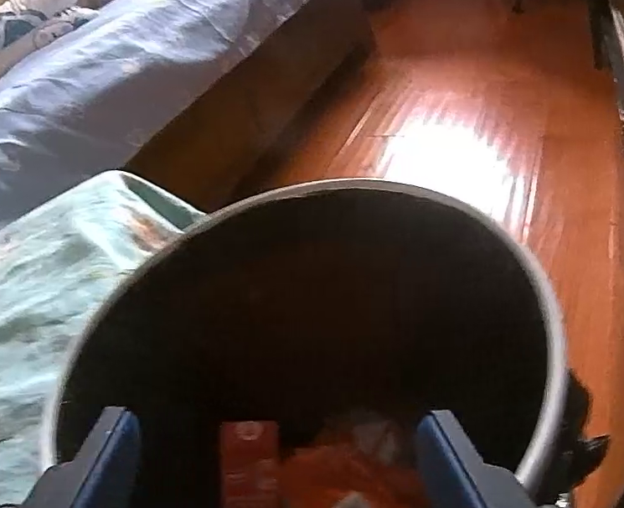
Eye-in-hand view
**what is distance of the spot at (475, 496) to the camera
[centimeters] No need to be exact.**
8

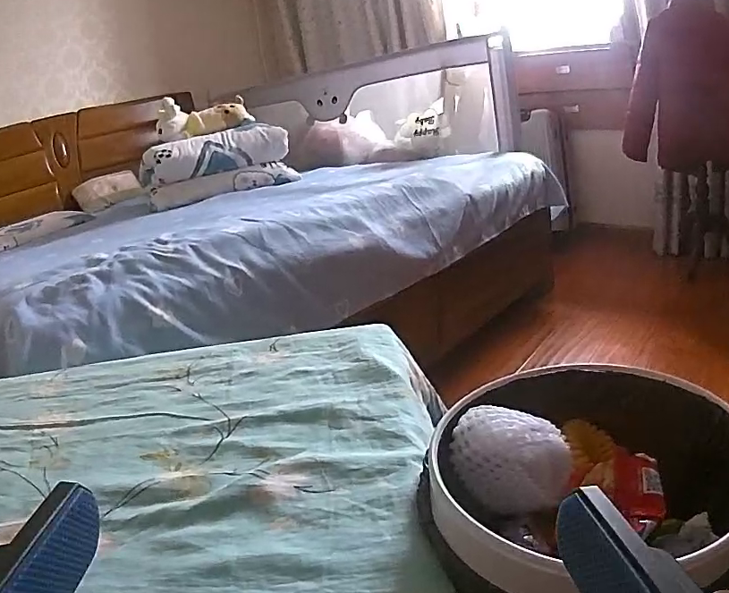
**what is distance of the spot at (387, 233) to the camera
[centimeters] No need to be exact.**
118

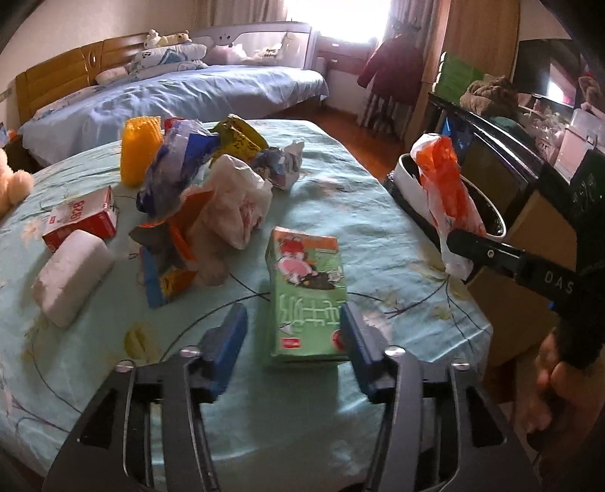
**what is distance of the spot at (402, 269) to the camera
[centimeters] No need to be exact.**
19

